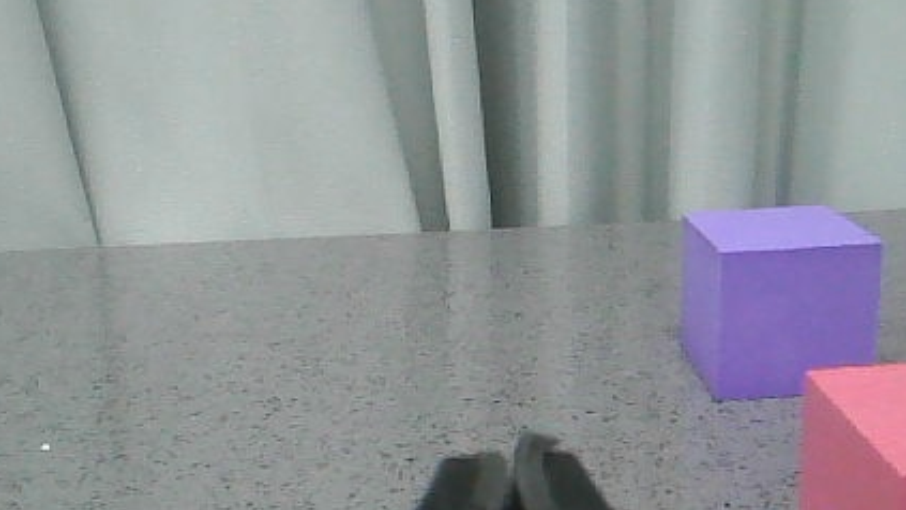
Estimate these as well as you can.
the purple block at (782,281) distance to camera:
0.39m.
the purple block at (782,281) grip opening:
0.08m.
